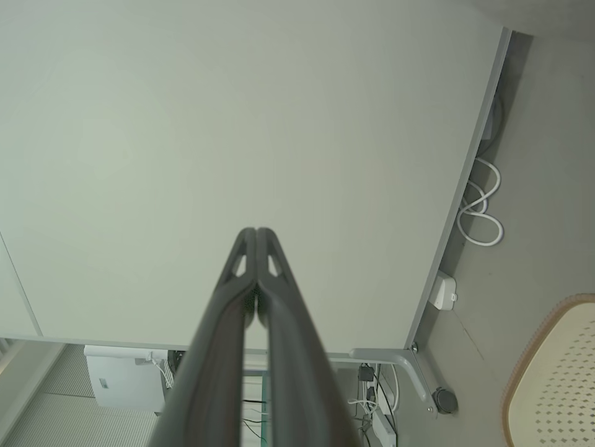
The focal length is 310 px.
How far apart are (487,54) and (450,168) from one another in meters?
0.229

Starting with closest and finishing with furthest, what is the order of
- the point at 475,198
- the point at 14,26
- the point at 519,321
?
the point at 14,26 < the point at 519,321 < the point at 475,198

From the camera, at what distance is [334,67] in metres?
0.595

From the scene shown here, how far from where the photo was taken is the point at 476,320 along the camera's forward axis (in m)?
0.784

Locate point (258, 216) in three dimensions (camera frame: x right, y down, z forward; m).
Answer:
(-0.097, -0.016, 0.729)

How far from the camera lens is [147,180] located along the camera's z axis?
0.661 metres

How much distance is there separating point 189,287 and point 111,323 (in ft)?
0.991

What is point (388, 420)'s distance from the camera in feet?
4.100

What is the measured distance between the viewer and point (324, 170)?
690 millimetres

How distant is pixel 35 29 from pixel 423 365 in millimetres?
1329

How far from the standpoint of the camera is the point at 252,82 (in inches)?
23.20

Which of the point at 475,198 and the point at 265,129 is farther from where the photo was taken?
the point at 475,198

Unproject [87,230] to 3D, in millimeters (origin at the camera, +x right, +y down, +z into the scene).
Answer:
(-533, 17, 706)

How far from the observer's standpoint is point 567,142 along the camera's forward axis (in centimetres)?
55.8

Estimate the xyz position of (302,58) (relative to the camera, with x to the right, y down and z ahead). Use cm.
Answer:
(0.8, -31.6, 58.1)

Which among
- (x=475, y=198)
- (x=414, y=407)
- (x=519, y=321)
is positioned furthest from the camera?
(x=414, y=407)

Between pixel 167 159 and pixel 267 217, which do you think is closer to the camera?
pixel 167 159

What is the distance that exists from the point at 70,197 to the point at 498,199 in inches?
38.99

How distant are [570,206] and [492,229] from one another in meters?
0.190

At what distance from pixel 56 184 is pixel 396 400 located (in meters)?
1.345

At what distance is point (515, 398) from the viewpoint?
1.538 feet

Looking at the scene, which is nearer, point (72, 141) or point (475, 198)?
point (72, 141)

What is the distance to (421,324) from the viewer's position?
1046 mm
